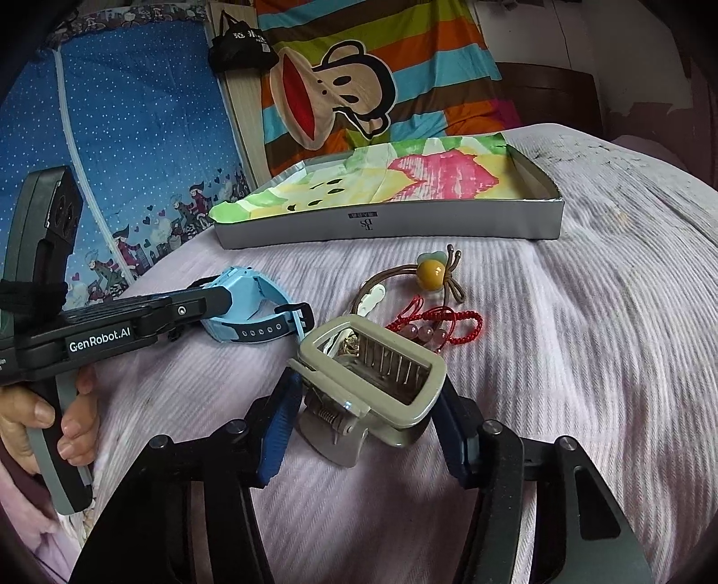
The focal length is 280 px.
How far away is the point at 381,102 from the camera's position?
1147 mm

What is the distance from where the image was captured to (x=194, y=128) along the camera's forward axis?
2.559 ft

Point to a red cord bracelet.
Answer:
(440, 324)

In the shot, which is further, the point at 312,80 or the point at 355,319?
the point at 312,80

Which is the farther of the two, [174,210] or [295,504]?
[174,210]

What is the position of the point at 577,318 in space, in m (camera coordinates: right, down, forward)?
(0.109, 0.008, 0.107)

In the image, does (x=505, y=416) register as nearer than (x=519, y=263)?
Yes

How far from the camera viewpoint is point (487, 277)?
0.152m

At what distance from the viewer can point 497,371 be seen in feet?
0.355

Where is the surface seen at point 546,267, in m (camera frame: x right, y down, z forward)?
(0.117, -0.023, 0.144)

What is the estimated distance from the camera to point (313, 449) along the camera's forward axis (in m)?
0.109

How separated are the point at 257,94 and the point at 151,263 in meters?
1.076

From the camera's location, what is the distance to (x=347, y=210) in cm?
20.8

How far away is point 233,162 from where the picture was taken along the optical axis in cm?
100.9

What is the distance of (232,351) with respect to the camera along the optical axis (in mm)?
161

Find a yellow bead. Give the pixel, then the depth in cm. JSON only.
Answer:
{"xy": [433, 269], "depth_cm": 14.9}

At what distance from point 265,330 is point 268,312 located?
1.09 inches

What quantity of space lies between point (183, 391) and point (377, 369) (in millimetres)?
116

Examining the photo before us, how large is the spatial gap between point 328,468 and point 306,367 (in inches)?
1.76
